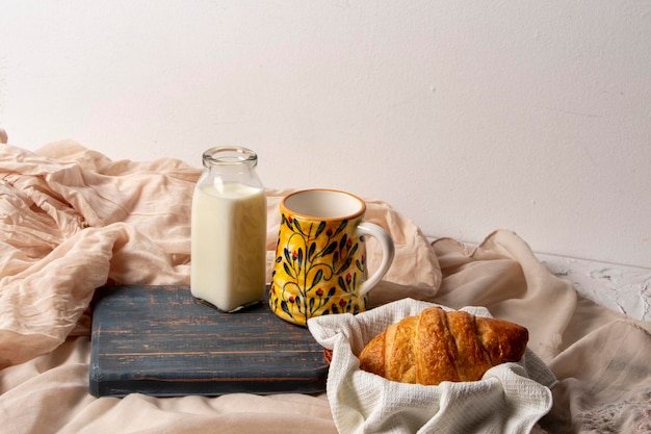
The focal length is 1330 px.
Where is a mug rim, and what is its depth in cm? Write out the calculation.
Pixel: (322, 218)
Edges: (280, 203), (365, 207)
Apparent size = sqrt((365 - 280)^2 + (207 - 203)^2) = 85 px
Real size: about 7.5 cm
Depth = focal length * real size / apparent size = 1330 * 7.5 / 85 = 117.4 cm
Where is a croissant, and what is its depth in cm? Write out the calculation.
Pixel: (442, 348)
Edges: (359, 356), (527, 337)
Apparent size = sqrt((527 - 359)^2 + (356 - 337)^2) = 169 px
Real size: about 13.3 cm
Depth = focal length * real size / apparent size = 1330 * 13.3 / 169 = 104.7 cm
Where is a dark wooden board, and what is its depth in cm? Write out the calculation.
Pixel: (196, 347)
Edges: (92, 334), (327, 363)
Apparent size = sqrt((327 - 92)^2 + (363 - 334)^2) = 237 px
Real size: about 20.1 cm
Depth = focal length * real size / apparent size = 1330 * 20.1 / 237 = 112.8 cm
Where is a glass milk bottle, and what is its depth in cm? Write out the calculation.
Pixel: (228, 230)
Edges: (228, 311), (230, 147)
Apparent size = sqrt((230 - 228)^2 + (311 - 147)^2) = 164 px
Real size: about 14.7 cm
Depth = focal length * real size / apparent size = 1330 * 14.7 / 164 = 119.2 cm
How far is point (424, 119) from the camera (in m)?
1.53
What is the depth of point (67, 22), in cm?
162.1
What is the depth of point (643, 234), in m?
1.51
